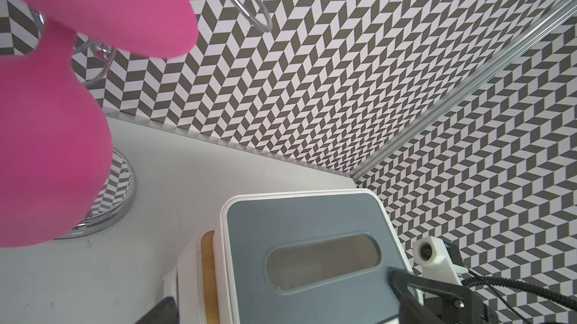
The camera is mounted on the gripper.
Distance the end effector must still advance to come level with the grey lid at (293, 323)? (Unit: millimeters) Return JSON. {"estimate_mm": 36}
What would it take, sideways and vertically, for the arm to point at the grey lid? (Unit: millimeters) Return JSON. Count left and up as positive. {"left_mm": -13, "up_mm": -75}
